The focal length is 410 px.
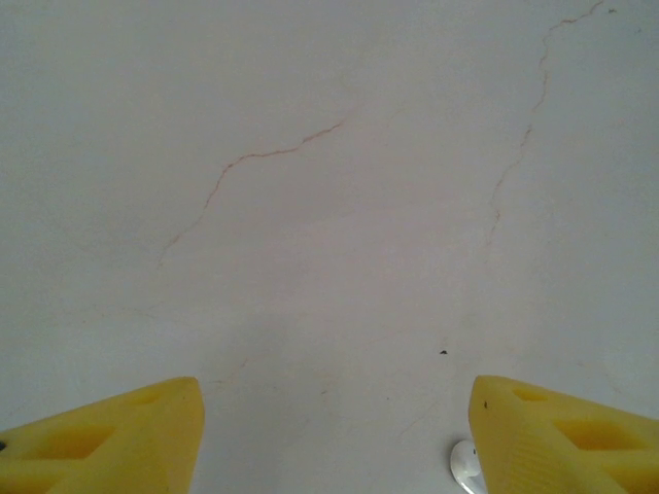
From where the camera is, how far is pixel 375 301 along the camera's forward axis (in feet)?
0.713

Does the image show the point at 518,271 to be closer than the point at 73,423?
No

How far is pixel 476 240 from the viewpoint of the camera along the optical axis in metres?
0.235

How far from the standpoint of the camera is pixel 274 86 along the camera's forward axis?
9.17 inches

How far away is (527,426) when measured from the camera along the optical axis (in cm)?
7.0

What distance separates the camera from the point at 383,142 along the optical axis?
23.8 cm

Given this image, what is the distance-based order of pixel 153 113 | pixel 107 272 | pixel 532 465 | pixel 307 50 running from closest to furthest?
pixel 532 465 < pixel 107 272 < pixel 153 113 < pixel 307 50

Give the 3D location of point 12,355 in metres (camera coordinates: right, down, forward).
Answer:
(-0.145, 0.050, 0.183)

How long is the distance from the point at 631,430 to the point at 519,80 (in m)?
0.253

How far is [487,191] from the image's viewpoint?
24.3 centimetres

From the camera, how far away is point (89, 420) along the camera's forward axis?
7.3 centimetres

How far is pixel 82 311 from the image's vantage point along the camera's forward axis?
0.628 ft

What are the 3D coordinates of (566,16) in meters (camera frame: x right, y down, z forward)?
(0.168, -0.163, 0.284)

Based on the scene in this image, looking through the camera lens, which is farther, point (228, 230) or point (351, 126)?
point (351, 126)

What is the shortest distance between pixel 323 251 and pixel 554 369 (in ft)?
0.482

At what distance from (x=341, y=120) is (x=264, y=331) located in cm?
12.7

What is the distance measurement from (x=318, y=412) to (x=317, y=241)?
0.285ft
